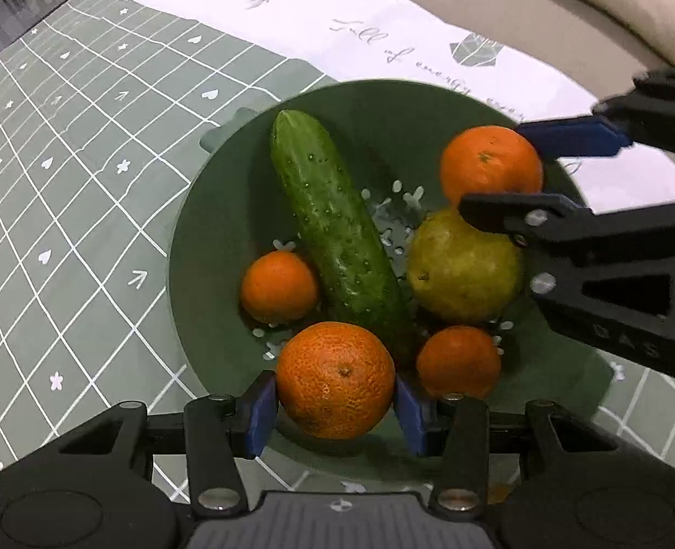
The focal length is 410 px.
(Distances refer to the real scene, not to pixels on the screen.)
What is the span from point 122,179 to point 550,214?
0.985ft

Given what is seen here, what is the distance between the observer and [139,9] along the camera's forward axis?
41.1 cm

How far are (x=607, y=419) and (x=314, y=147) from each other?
23.3 cm

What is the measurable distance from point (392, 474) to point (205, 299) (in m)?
0.11

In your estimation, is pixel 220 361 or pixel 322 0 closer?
pixel 220 361

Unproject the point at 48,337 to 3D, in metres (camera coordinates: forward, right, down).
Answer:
(0.242, -0.213, 0.045)

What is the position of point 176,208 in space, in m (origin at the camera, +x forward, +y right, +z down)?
(0.270, -0.114, -0.047)

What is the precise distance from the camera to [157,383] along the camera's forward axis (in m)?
0.23

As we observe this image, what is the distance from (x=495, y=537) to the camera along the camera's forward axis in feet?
0.17

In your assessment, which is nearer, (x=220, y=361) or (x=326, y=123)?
(x=220, y=361)

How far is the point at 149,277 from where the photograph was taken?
0.25 metres

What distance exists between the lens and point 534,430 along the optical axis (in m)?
0.08

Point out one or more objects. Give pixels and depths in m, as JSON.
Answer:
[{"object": "cucumber", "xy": [338, 224], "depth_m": 0.194}, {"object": "green bowl", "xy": [207, 224], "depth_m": 0.193}, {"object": "large orange", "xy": [336, 381], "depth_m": 0.130}, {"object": "yellow-green pear", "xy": [463, 268], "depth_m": 0.183}]

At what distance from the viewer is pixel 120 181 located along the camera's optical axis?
11.31 inches

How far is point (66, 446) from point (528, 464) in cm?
10.4

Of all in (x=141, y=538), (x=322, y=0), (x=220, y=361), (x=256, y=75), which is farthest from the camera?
(x=322, y=0)

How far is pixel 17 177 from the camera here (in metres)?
0.31

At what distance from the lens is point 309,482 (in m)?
0.20
